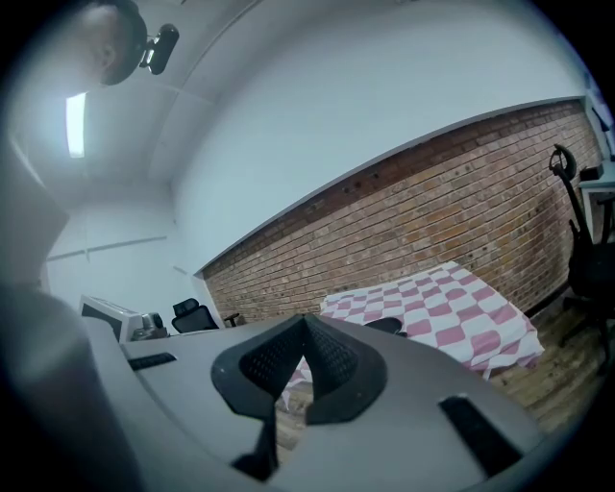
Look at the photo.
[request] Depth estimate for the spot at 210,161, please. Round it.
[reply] 1.2 m.
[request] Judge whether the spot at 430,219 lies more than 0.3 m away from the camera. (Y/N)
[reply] Y.
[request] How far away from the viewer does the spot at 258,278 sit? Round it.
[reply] 1.3 m.
